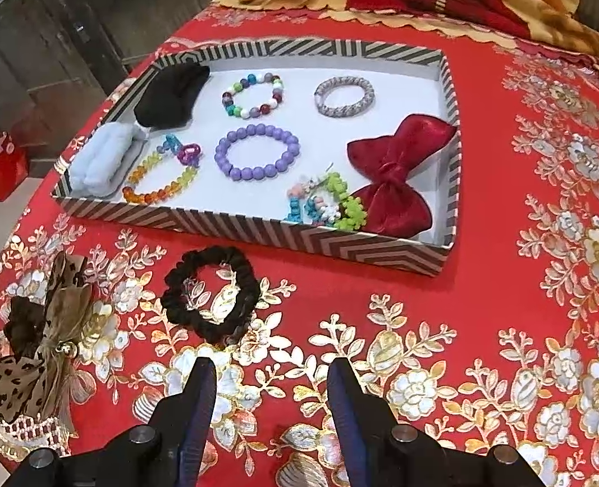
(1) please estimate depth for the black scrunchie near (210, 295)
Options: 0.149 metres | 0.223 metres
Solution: 0.223 metres
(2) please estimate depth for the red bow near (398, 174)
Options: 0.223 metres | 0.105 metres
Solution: 0.223 metres
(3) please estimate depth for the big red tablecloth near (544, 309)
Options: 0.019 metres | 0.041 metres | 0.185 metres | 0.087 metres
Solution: 0.185 metres
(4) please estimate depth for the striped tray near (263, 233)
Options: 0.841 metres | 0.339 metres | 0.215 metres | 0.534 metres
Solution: 0.215 metres
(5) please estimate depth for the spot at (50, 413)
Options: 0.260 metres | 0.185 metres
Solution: 0.185 metres
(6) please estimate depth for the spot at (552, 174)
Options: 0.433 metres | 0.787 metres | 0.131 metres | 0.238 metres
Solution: 0.238 metres
